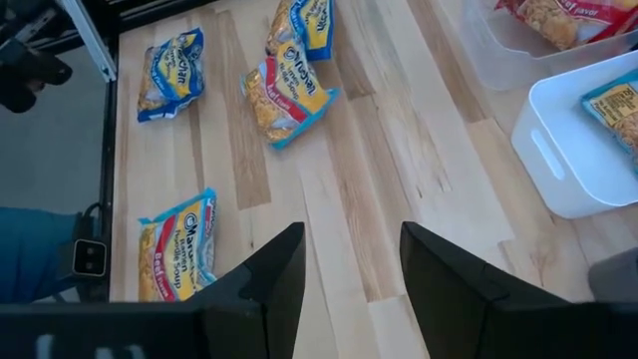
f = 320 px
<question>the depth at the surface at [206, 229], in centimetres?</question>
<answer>~37.3 cm</answer>
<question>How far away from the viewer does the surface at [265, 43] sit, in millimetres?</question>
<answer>~523 mm</answer>
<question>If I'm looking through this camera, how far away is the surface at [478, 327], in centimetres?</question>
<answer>~6.1 cm</answer>
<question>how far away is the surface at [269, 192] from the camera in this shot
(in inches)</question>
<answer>~16.8 in</answer>
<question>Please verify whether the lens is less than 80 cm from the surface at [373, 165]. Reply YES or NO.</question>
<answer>YES</answer>
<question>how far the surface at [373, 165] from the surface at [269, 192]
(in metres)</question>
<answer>~0.140 m</answer>
